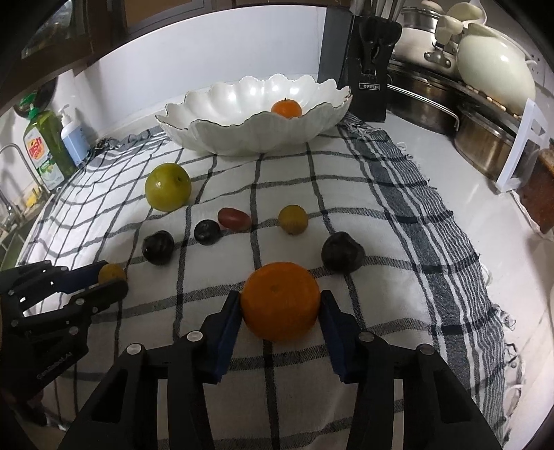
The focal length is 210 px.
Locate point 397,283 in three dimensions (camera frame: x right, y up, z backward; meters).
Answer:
(0.084, -0.032, -0.134)

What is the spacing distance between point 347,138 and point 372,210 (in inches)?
5.84

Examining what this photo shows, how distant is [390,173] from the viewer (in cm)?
21.4

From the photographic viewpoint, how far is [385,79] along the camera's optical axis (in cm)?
26.1

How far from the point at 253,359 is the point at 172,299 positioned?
2.91 inches

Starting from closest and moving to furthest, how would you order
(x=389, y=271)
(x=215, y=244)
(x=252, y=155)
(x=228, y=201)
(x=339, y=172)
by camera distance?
1. (x=389, y=271)
2. (x=215, y=244)
3. (x=228, y=201)
4. (x=339, y=172)
5. (x=252, y=155)

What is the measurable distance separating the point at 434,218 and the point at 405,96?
316mm

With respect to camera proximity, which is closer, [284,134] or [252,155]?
[284,134]

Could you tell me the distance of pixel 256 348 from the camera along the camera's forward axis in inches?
4.57

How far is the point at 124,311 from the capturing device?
0.132 meters

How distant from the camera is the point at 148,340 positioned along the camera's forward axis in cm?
11.8

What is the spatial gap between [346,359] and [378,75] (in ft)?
1.314

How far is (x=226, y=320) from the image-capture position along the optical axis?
0.294 feet

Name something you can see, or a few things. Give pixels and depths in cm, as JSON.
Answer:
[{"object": "bowl", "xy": [222, 135], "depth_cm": 19.0}, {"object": "orange", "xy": [280, 300], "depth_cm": 10.1}]

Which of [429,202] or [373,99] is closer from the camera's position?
[429,202]

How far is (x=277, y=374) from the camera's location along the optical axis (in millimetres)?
106

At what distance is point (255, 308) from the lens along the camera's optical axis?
0.337ft

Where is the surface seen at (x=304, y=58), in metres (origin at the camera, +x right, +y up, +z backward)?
(0.055, 0.409, -0.356)
